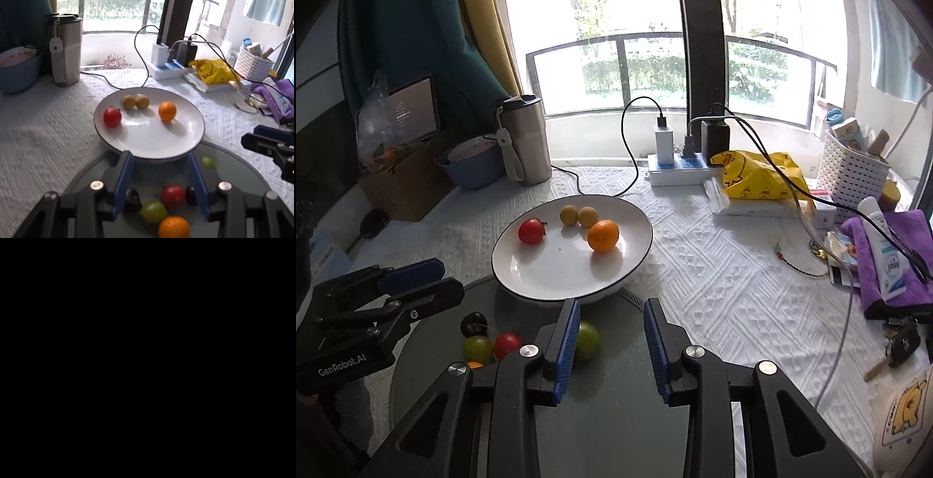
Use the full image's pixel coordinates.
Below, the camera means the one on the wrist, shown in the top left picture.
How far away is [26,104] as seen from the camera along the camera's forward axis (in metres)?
0.276

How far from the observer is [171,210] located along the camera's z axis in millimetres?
171

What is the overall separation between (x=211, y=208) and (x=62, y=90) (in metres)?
0.361

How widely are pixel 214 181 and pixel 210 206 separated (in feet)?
0.055

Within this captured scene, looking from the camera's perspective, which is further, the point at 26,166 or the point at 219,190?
the point at 26,166

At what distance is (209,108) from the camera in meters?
0.342

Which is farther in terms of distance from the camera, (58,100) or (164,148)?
(58,100)

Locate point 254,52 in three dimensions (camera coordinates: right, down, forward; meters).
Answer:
(0.325, -0.205, 0.383)

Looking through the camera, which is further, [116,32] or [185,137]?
[116,32]

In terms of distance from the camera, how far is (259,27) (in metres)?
1.240

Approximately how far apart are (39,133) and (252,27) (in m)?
2.078

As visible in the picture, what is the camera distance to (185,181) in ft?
0.672

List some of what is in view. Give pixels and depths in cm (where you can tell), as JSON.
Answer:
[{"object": "white plate", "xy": [160, 145], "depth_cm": 24.1}, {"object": "orange", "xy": [167, 110], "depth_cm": 27.2}, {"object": "blue bowl", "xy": [17, 69]}, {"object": "dark glass disc", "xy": [234, 182]}, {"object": "green fruit", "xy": [154, 211], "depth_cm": 14.6}, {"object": "steel tumbler", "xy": [65, 50], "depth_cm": 28.2}]

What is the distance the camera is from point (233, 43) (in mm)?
1812

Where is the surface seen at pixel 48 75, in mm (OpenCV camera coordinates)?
(-271, -118, 371)

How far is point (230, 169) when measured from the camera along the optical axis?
0.731ft

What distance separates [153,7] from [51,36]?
5.838 feet

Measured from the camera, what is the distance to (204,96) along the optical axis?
379 millimetres
